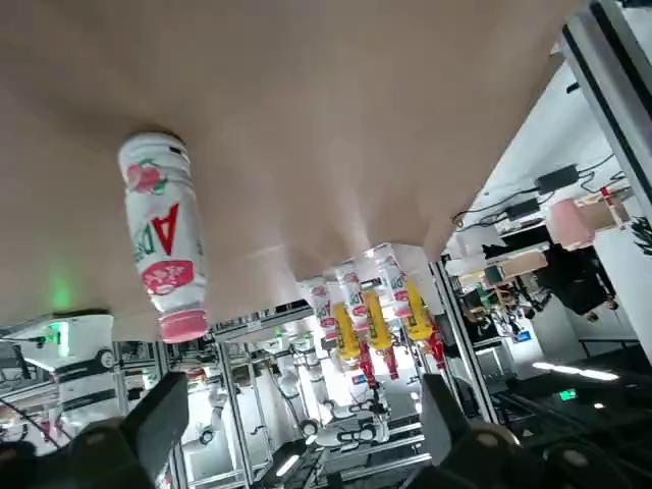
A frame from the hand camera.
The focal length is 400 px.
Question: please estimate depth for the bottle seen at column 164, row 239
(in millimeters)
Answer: 355 mm

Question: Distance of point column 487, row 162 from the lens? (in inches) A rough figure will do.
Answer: 28 in

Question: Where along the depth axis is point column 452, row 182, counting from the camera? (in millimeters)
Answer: 764 mm

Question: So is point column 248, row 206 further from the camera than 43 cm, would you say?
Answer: yes

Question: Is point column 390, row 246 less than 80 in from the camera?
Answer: yes

